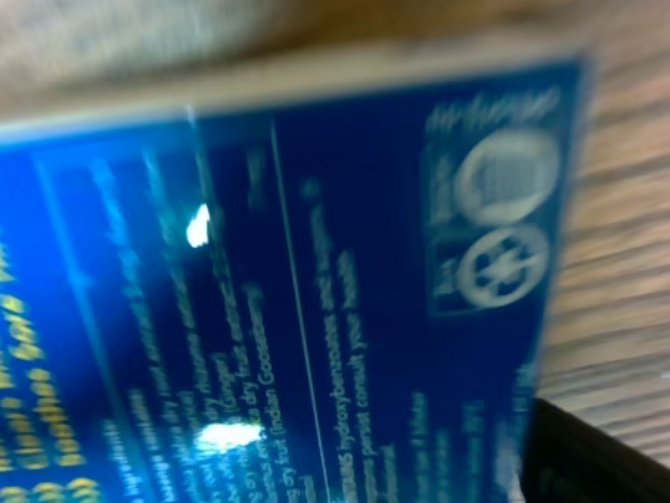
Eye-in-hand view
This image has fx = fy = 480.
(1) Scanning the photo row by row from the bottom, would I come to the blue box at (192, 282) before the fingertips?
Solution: No.
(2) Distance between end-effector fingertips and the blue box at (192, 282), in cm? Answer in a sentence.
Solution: Distance from the claw tips to the blue box at (192, 282) is estimated at 5.2 cm.
